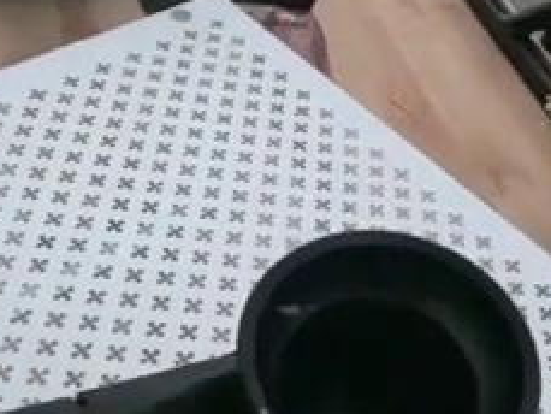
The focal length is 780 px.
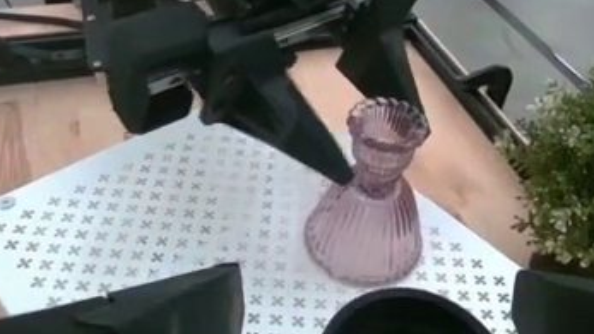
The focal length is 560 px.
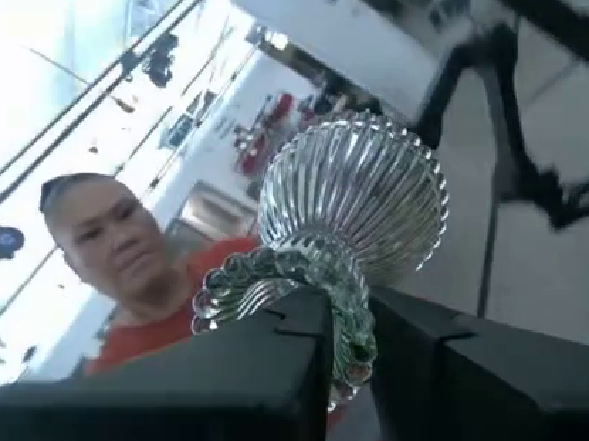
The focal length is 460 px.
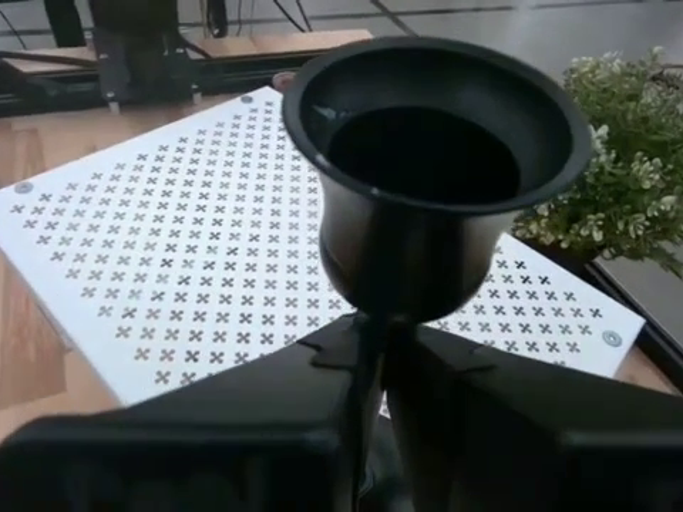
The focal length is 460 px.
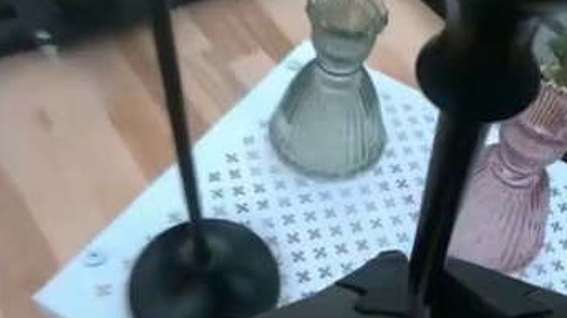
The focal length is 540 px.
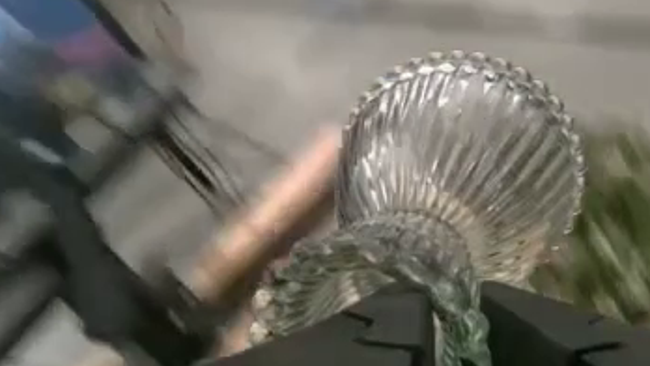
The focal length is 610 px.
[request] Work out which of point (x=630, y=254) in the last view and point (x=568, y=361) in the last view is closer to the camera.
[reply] Point (x=568, y=361) in the last view
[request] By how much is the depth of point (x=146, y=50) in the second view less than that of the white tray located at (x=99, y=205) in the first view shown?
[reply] 67 mm
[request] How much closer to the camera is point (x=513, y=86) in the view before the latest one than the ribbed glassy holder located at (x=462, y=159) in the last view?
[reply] 68 mm
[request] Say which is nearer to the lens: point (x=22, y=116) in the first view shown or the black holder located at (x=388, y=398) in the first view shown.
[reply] The black holder located at (x=388, y=398) in the first view shown
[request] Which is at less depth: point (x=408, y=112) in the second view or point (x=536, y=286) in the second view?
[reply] Point (x=536, y=286) in the second view
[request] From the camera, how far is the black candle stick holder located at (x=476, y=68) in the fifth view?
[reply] Roughly 67 mm
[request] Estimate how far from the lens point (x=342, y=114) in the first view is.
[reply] Roughly 363 mm
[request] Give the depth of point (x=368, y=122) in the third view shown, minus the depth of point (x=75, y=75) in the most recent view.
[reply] -937 mm
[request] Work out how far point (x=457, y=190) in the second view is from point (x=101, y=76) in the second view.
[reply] Roughly 429 mm
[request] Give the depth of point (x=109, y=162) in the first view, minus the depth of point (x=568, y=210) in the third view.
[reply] -527 mm
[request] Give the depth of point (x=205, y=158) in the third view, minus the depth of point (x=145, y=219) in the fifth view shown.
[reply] 4153 mm
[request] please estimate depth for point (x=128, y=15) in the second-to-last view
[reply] Roughly 604 mm
